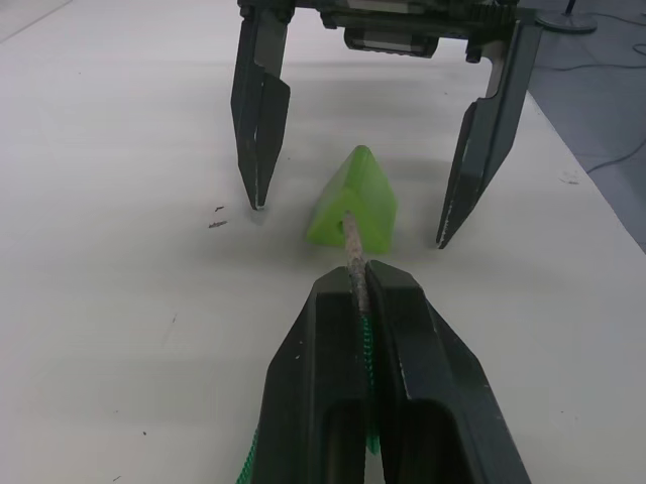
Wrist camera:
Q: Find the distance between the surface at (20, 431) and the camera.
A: 10.5 centimeters
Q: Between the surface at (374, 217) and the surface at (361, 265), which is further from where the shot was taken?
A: The surface at (374, 217)
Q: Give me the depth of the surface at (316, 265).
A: 14.5 centimeters
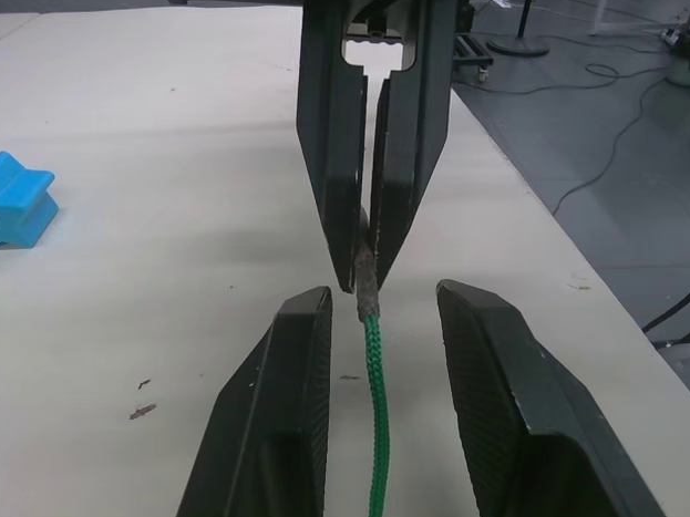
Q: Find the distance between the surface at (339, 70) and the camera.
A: 9.8 centimeters
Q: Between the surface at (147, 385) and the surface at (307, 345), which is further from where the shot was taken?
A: The surface at (147, 385)
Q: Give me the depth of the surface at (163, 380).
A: 13.5 centimeters
